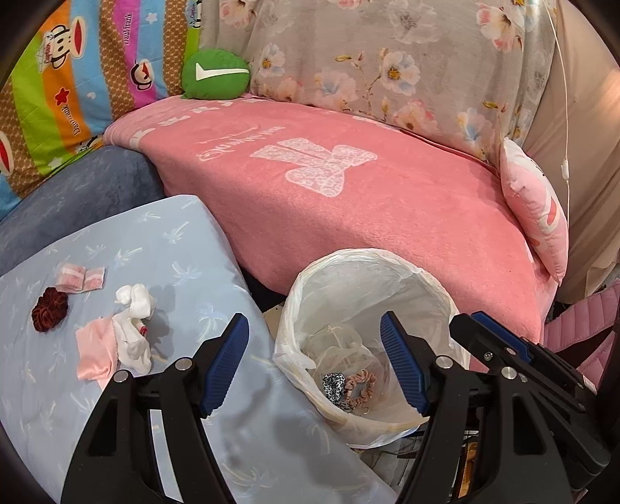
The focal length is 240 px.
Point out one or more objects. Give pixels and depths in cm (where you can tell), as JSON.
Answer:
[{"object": "leopard scrunchie", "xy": [333, 385], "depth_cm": 34.6}, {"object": "pink bag", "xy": [581, 333]}, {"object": "dark red scrunchie", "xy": [49, 314]}, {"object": "pink paper", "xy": [97, 351]}, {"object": "pink dotted scrunchie", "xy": [360, 386], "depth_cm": 35.6}, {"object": "blue-covered table", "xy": [174, 252], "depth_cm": 31.0}]

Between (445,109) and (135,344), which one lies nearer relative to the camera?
(135,344)

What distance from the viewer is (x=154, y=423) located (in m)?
0.150

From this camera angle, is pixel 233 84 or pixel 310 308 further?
pixel 233 84

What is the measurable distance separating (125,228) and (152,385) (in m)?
0.387

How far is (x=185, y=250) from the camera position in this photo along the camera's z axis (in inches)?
12.41

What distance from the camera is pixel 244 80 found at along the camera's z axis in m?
0.906

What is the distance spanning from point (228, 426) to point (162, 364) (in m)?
0.097

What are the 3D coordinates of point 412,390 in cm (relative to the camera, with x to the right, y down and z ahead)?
(3.7, 5.2, 7.5)

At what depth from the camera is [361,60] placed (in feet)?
2.184

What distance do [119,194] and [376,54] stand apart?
0.979 metres

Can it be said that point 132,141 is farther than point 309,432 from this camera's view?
Yes

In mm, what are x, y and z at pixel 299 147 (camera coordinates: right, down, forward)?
(-37, -249, 522)

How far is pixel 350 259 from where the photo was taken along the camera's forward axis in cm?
33.8

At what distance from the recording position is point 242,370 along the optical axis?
21.6 cm

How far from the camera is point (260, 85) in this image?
0.925m

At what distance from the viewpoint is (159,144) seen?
497 millimetres

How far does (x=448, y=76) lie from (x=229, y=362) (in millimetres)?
950
